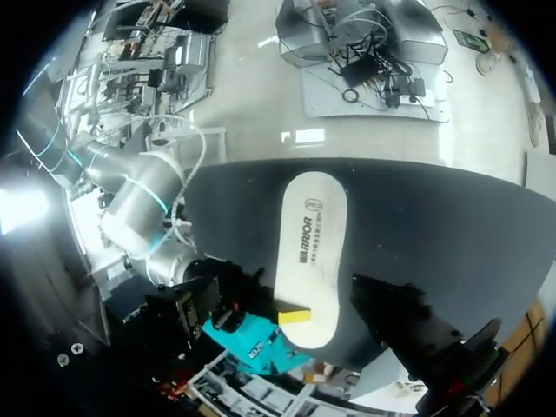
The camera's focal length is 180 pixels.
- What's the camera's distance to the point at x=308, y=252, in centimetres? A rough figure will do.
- 19 centimetres.
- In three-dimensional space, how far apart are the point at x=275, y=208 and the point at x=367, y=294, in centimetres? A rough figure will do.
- Approximately 32 centimetres.
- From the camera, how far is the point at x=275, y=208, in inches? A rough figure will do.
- It's roughly 15 inches from the lens.
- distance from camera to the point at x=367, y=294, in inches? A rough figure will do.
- I'd say 3 inches.
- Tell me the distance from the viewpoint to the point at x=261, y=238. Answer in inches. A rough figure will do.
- Roughly 18 inches.
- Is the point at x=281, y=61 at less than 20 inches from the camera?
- No.
